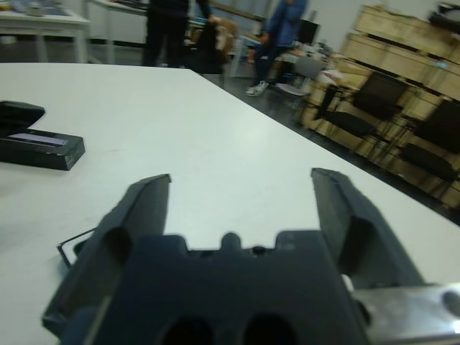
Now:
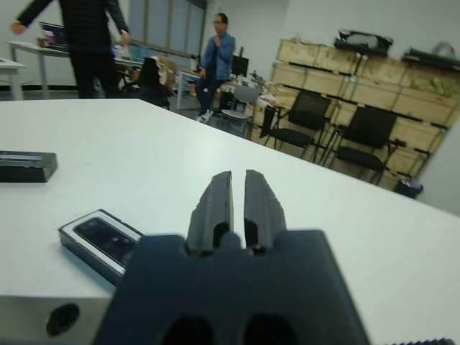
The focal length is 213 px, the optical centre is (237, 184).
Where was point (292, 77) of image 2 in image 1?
[367, 53]
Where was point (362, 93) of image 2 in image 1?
[452, 84]
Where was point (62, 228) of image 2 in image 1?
[61, 246]
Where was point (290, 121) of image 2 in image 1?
[353, 105]
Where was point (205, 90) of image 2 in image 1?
[265, 57]
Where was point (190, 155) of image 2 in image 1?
[227, 149]
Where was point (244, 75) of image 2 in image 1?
[311, 44]
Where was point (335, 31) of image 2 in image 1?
[432, 3]
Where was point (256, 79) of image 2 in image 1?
[324, 50]
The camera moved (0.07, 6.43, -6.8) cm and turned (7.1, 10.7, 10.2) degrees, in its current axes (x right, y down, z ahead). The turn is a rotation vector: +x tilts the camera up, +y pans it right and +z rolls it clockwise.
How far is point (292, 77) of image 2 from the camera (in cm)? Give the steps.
In image 1: (367, 53)
Lens distortion: small
Without the rotation = (367, 53) rotated by (-7.1, -10.7, -10.2) degrees = (292, 81)
Disparity in y = 81 - 77 = 4 px, too small to triangulate
Depth by eye ≈ 320.6 cm
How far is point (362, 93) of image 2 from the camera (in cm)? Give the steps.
In image 1: (452, 84)
Lens distortion: too large to triangulate
Depth by eye ≈ 256.8 cm
